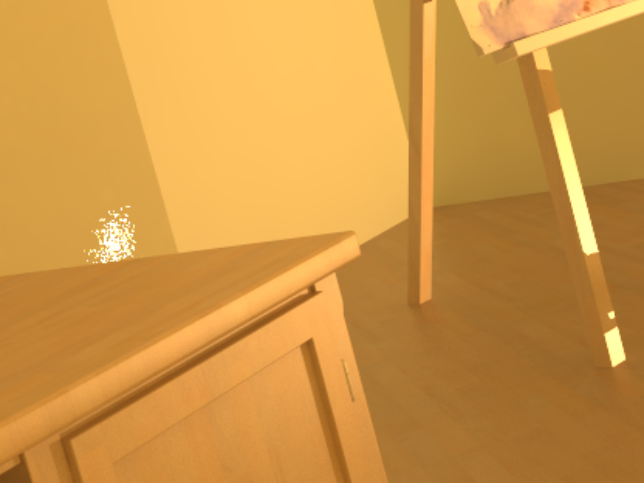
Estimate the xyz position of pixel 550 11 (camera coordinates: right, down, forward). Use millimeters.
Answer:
(507, -512, 3071)

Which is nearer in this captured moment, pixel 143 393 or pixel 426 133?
pixel 143 393

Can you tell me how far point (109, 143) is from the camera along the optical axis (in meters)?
2.13

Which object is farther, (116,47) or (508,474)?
(508,474)

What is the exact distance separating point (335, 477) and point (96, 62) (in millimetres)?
982

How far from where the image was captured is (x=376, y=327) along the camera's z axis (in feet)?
12.8

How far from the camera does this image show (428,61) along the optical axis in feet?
12.2

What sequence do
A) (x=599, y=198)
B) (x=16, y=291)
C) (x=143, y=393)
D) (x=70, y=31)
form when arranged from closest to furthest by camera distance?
(x=143, y=393), (x=16, y=291), (x=70, y=31), (x=599, y=198)

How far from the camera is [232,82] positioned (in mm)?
4619

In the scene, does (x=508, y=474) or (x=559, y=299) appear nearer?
(x=508, y=474)

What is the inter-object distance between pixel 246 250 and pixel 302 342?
0.16 meters

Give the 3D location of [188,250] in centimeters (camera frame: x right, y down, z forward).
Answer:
(-43, 3, 435)

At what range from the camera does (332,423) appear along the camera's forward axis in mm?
1363

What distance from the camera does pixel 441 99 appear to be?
17.5 ft

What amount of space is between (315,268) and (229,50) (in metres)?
3.37

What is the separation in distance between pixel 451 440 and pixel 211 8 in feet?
7.16

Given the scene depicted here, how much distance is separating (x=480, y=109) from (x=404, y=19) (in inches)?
18.1

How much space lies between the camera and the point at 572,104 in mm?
5054

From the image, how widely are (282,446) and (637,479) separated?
1.29 metres

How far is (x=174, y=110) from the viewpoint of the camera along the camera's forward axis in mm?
4365

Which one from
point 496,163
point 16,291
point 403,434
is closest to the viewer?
point 16,291

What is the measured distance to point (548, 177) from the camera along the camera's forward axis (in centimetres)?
311

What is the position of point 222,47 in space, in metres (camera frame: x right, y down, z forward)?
(-0.34, -0.65, 4.59)
